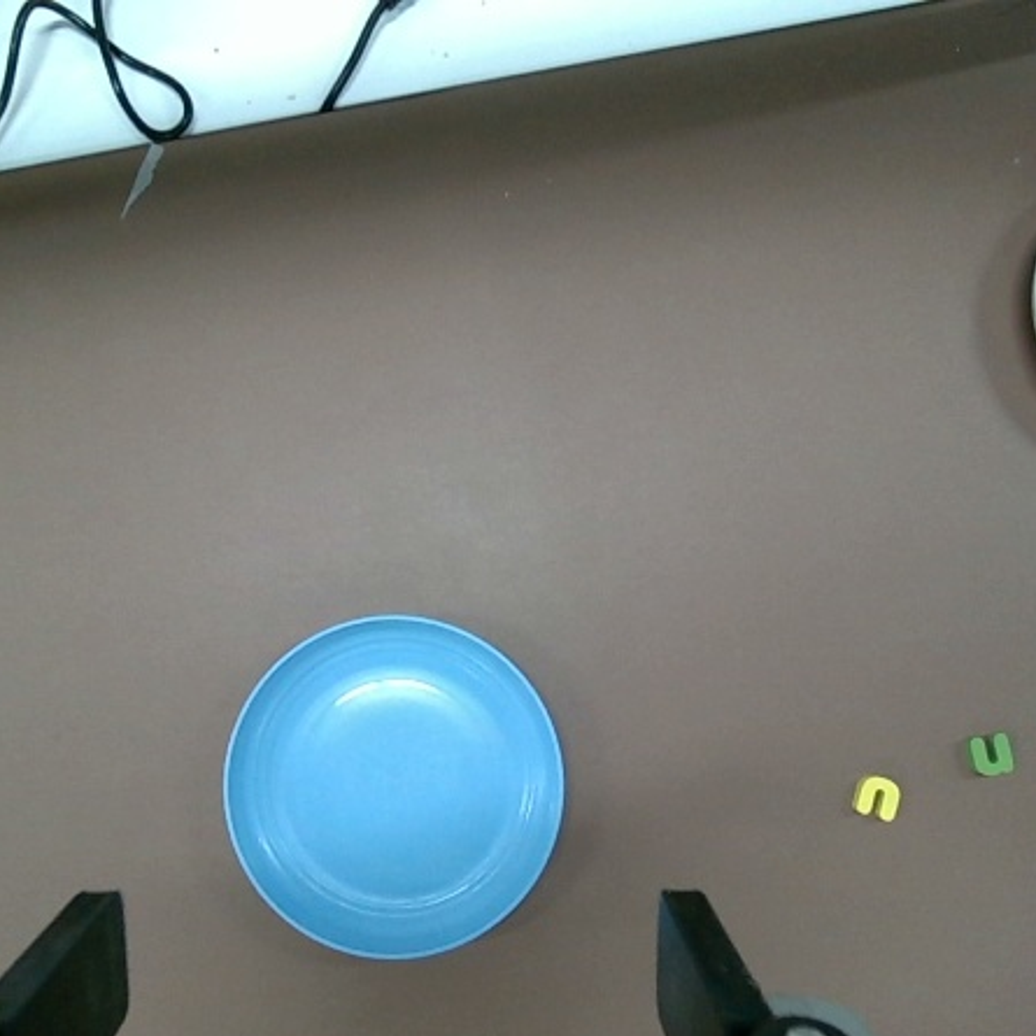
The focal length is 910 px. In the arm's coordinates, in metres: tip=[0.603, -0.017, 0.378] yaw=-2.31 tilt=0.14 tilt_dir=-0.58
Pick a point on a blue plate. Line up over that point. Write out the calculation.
Blue plate: at (394, 767)
Spot straight below the gripper: (452, 706)
Gap right in the picture ≈ -0.035 m
Gap up in the picture ≈ -0.036 m
Picture right, in the arm's axes = (cos(yaw), sin(yaw)) = (cos(-2.31), sin(-2.31)) = (-0.674, -0.739)
Picture up, in the arm's axes = (-sin(yaw), cos(yaw)) = (0.739, -0.674)
Move = gap right × picture right + gap up × picture up = -0.035 × (-0.674, -0.739) + (-0.036) × (0.739, -0.674) = (-0.003, 0.050) m
Goal = tip + move = (0.603, -0.017) + (-0.003, 0.050) = (0.600, 0.033) m
Length of the move = √((-0.003)² + 0.050²) = 0.050 m
Lined up before the move (within 0.02 m)? 0.050 ≥ 0.02, so no
